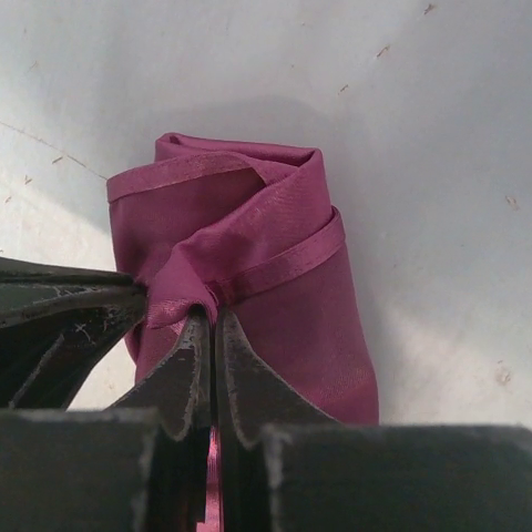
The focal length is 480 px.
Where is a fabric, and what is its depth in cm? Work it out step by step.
Location: (229, 233)
Edge pixels: (149, 295), (349, 268)
Apparent size = sqrt((349 - 149)**2 + (295 - 268)**2) = 202 px
Real size ~ 6.0 cm
Depth = focal length * real size / apparent size = 480 * 6.0 / 202 = 14.3 cm
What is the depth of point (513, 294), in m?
0.139
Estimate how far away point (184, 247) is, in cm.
14.8
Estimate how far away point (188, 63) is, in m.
0.164
